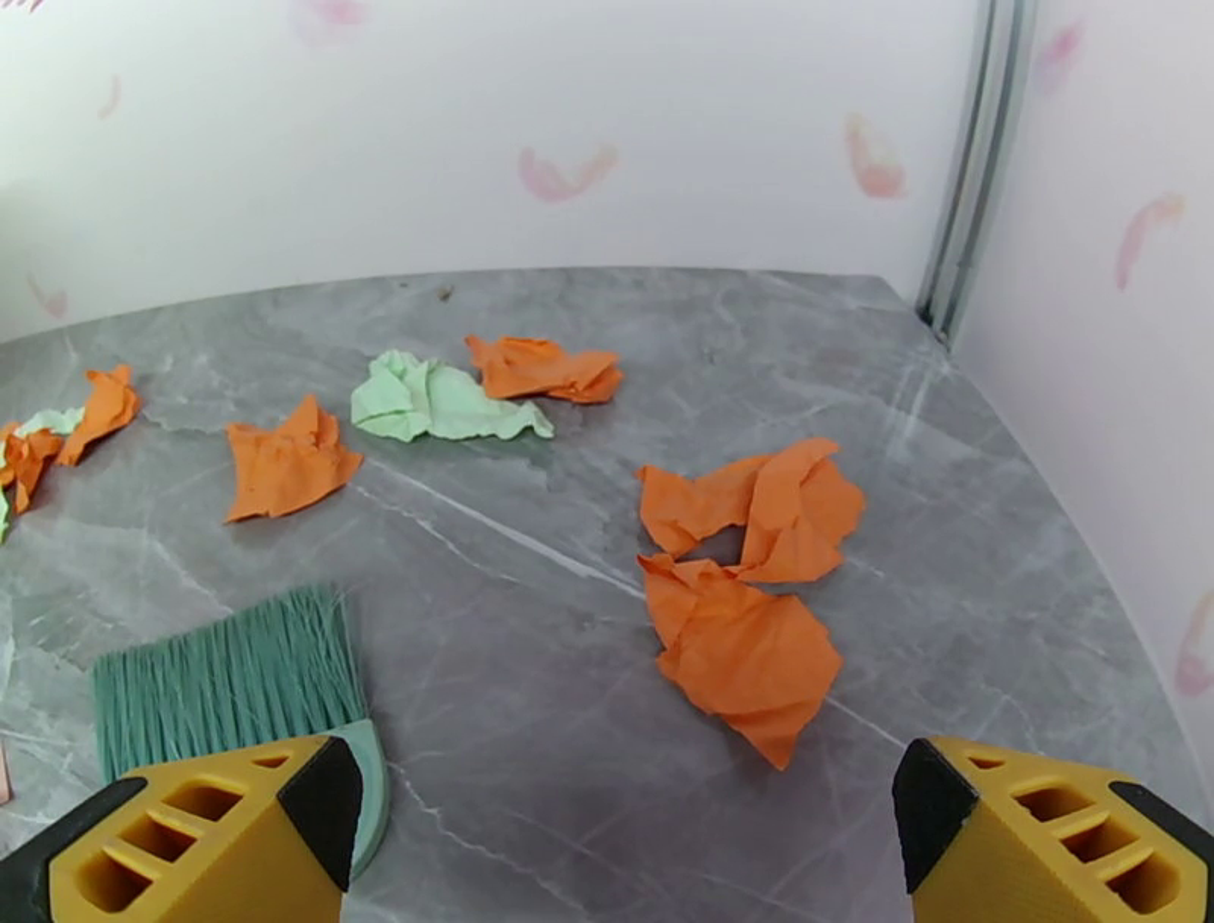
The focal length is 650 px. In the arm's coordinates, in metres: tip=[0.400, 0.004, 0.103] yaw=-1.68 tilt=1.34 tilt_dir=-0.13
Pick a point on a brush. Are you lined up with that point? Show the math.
Brush: at (228, 685)
Spot straight below the gripper: (611, 892)
Offset right in the image ≈ -0.140 m
Offset up in the image ≈ 0.056 m
Image right, in the arm's axes = (cos(yaw), sin(yaw)) = (cos(-1.68), sin(-1.68)) = (-0.109, -0.994)
Image up, in the arm's axes = (-sin(yaw), cos(yaw)) = (0.994, -0.109)
Move = offset right · image right + offset up · image up = -0.140 · (-0.109, -0.994) + 0.056 · (0.994, -0.109) = (0.071, 0.133) m
Goal = tip + move = (0.400, 0.004) + (0.071, 0.133) = (0.471, 0.137) m
Length of the move = √(0.071² + 0.133²) = 0.151 m
Lined up (within 0.02 m)? 0.151 ≥ 0.02, so no
